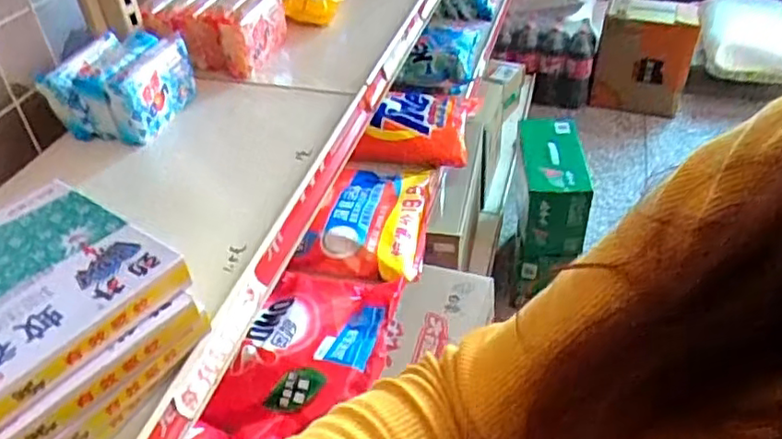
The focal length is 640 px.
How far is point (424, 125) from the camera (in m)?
1.236
